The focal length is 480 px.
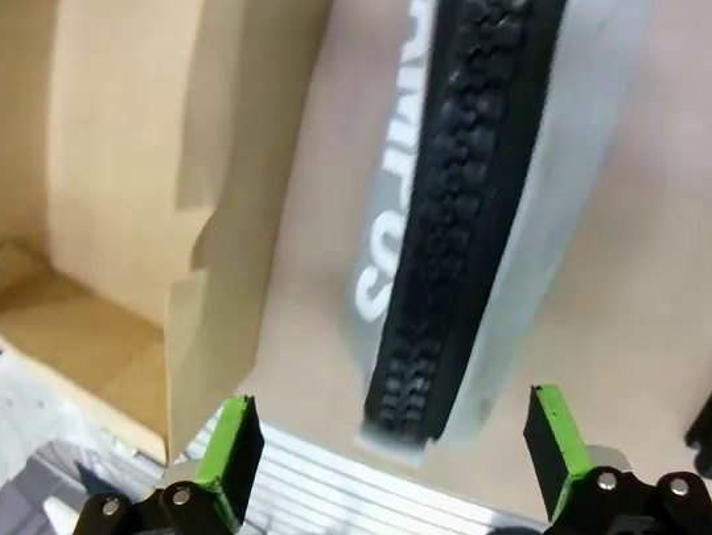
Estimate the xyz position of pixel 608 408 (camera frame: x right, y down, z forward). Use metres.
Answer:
(0.131, 0.073, 0.219)

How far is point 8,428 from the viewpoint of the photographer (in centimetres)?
37.5

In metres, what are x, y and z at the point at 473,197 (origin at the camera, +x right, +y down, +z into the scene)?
(0.030, -0.018, 0.122)

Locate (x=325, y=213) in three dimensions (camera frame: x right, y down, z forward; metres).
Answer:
(-0.015, -0.026, 0.229)

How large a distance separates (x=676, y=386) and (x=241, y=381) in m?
0.24

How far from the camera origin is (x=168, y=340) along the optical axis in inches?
6.97

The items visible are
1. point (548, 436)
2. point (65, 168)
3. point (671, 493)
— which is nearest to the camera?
point (671, 493)

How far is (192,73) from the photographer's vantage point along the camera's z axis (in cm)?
13.4

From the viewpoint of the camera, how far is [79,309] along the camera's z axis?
10.97 inches

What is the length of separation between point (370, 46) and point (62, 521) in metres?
0.85

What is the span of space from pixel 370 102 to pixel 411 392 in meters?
0.12

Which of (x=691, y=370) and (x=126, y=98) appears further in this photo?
(x=126, y=98)

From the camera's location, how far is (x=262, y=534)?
1.958 ft

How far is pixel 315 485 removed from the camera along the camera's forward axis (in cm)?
51.7

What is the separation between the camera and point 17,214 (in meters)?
0.26

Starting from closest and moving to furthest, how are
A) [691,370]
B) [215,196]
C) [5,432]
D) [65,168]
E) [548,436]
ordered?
[548,436], [215,196], [691,370], [65,168], [5,432]

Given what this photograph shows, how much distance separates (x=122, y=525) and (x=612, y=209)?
0.20 metres

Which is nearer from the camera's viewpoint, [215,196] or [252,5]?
[252,5]

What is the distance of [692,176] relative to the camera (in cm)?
16.7

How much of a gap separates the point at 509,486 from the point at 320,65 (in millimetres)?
253

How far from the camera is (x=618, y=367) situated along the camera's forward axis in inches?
8.25

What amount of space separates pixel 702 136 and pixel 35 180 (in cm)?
37.4

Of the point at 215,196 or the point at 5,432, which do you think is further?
the point at 5,432
